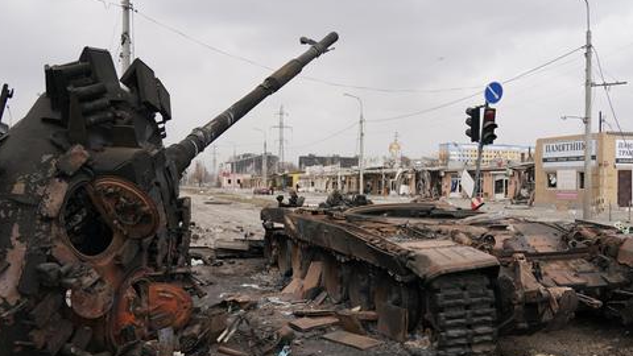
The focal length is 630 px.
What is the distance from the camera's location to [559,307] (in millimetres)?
5814

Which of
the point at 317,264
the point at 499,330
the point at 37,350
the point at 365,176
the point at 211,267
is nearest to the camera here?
the point at 37,350

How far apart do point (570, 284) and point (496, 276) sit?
3.26 feet

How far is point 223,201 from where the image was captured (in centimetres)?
4667

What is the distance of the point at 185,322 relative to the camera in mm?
6224

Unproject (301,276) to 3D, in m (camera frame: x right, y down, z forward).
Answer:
(-0.24, 1.61, 10.45)

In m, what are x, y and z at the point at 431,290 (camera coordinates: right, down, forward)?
(1.05, 1.03, 5.74)

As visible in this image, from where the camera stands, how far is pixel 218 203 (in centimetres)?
4274

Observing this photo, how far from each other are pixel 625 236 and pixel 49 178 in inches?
238

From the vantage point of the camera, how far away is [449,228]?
728cm

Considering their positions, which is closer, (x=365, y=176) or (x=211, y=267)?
(x=211, y=267)

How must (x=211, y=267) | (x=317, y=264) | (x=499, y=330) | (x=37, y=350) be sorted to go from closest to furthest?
(x=37, y=350), (x=499, y=330), (x=317, y=264), (x=211, y=267)

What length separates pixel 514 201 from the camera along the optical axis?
130ft

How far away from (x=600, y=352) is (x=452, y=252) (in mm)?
2075

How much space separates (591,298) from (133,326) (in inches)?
176

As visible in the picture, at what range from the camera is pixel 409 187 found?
2198 inches

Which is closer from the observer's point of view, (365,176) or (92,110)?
(92,110)

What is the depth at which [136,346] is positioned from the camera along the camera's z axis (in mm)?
5735

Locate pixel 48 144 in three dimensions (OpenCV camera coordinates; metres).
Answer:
(-2.25, -0.28, 5.47)

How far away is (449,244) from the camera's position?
20.7 feet

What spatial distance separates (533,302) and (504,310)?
0.28 metres

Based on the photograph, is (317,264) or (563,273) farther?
(317,264)

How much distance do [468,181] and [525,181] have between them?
30069 mm
